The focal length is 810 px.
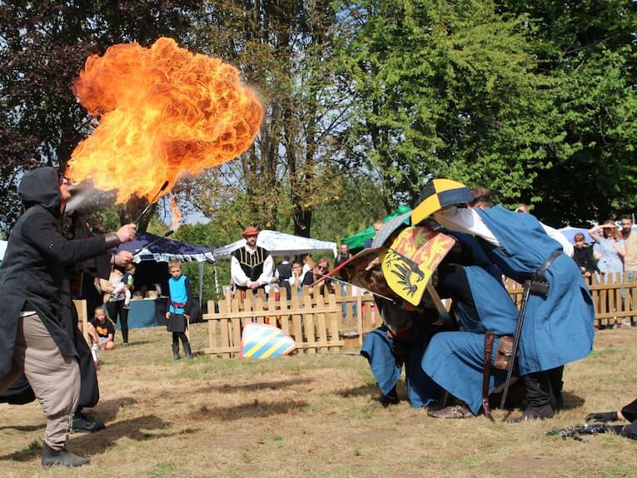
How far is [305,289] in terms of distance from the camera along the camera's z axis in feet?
43.5

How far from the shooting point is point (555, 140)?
83.7 feet

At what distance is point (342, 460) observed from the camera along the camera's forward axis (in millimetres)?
5562

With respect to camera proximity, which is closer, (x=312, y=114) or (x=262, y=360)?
(x=262, y=360)

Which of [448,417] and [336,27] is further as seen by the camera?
[336,27]

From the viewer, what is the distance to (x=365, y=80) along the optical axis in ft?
81.2

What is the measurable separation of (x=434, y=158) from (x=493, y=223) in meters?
18.2

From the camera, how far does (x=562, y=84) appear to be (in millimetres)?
27049

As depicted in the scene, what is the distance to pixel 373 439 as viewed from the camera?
619cm

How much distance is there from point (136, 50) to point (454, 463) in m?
4.44

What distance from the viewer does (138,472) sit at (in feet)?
17.7

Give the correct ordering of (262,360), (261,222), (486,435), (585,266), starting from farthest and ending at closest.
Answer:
1. (261,222)
2. (585,266)
3. (262,360)
4. (486,435)

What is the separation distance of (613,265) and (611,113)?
45.0 ft

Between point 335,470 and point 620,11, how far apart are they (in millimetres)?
27191

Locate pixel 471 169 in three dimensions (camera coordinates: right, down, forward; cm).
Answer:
(466, -212, 2466)

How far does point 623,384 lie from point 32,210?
5.83 m

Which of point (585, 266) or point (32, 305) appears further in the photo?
point (585, 266)

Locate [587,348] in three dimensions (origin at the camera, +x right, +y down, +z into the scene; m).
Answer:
(2.08, 0.85, 6.27)

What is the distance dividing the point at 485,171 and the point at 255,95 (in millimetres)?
18202

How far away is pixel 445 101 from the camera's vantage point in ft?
79.7

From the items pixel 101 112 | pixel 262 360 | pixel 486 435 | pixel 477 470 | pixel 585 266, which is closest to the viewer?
pixel 477 470

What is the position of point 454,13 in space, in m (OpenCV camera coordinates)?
(4.11, -6.82, 24.53)

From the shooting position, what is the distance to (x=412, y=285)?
6389 millimetres
